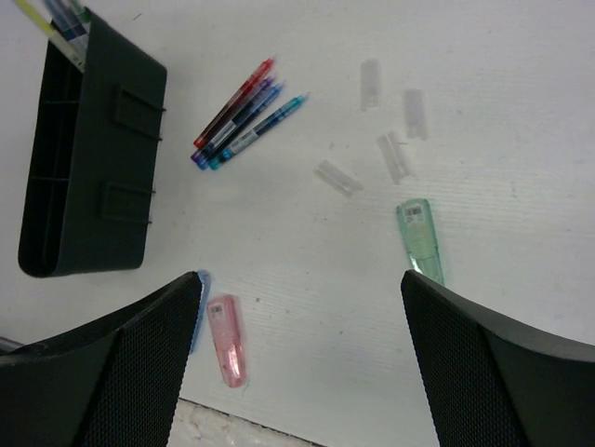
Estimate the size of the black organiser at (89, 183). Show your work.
True span ≈ 22.2 cm
Opposite edges: (78, 272), (112, 29)
Span in the image = √((112 - 78)² + (272 - 29)²) = 245 px
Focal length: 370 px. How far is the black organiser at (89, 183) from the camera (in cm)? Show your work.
Depth = focal length · true span / span in the image = 370 · 22.2 / 245 = 33.5 cm
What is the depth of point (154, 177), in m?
0.40
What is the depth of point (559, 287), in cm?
27.2
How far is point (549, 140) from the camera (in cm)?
28.1
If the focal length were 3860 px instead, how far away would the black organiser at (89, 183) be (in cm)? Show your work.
Depth = focal length · true span / span in the image = 3860 · 22.2 / 245 = 349.8 cm
